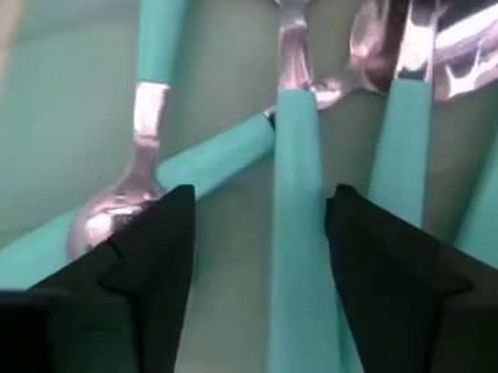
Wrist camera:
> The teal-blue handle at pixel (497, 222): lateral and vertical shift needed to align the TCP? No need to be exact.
6 centimeters to the right, 0 centimeters down
